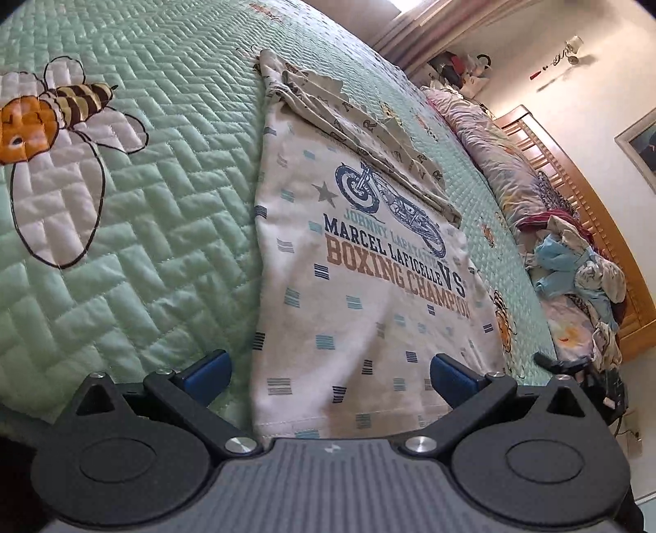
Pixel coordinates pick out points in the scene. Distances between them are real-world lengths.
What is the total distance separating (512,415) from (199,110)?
0.873 ft

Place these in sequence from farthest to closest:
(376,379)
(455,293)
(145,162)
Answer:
(455,293) > (376,379) > (145,162)

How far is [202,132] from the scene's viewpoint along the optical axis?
0.610 feet

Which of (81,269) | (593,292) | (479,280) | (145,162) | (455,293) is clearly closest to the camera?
(81,269)

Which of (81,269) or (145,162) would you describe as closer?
(81,269)

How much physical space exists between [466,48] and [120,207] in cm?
286.2

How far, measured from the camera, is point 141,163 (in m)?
0.140

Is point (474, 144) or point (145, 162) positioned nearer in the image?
point (145, 162)

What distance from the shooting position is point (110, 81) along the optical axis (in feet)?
0.479

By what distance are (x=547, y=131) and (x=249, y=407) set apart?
2154 mm

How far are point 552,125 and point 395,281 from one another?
212.2cm

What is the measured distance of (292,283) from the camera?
0.583 feet

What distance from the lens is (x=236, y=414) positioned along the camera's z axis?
12.5cm

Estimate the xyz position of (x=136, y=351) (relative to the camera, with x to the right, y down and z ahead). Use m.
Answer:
(-0.080, 0.028, 0.105)

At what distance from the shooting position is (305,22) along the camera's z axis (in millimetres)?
677

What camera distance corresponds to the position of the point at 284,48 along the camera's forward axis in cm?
40.7

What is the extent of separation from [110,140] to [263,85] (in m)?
0.213

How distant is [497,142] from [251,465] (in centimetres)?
157.3

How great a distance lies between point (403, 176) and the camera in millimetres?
388

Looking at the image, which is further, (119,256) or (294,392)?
(294,392)

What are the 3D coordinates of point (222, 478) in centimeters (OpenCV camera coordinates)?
(-2.1, 3.7, 4.8)

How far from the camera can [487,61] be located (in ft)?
6.167

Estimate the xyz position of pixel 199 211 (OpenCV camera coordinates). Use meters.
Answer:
(-0.074, -0.040, 0.157)
